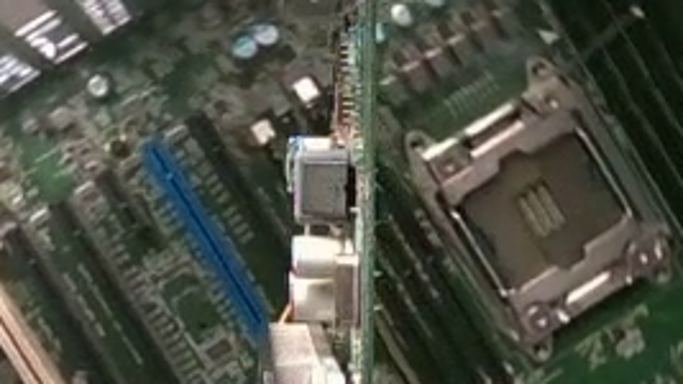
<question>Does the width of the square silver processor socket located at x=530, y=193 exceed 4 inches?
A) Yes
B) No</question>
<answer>B</answer>
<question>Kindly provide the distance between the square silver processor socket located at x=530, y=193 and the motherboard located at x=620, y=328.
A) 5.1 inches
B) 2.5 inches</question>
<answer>B</answer>
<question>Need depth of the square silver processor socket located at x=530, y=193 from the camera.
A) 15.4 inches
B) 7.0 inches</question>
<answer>A</answer>
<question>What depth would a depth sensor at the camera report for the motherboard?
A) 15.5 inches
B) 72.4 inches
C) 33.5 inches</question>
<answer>A</answer>
